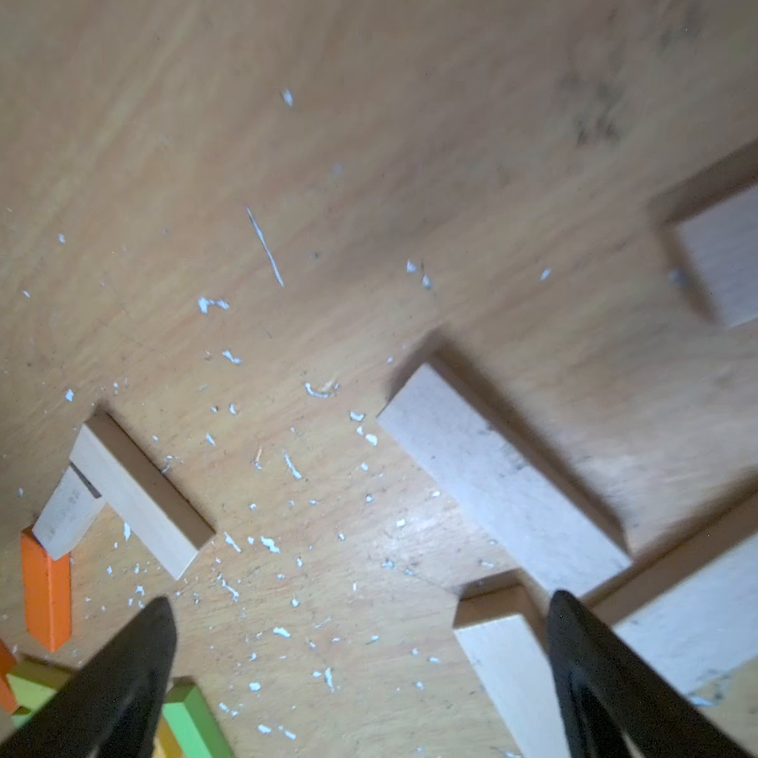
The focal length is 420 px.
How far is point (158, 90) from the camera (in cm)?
16.8
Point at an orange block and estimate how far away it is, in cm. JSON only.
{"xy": [47, 575], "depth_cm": 27.7}
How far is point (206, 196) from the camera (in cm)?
17.2
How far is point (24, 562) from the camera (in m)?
0.283
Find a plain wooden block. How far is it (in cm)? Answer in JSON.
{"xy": [510, 493], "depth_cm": 14.1}
